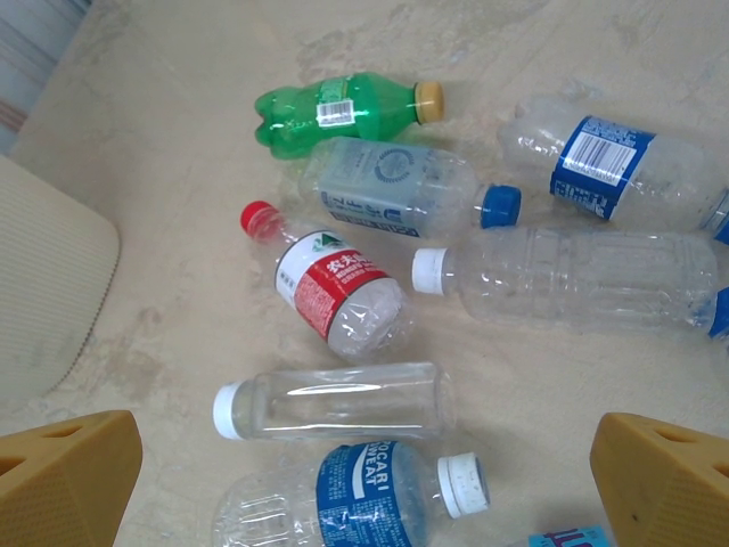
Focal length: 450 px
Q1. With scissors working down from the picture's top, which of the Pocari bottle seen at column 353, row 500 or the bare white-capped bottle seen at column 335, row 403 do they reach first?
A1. The bare white-capped bottle.

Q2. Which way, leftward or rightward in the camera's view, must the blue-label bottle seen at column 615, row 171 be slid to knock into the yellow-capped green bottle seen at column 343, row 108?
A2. Leftward.

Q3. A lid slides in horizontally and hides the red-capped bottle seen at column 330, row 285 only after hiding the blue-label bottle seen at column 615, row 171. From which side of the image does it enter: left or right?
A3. Right.

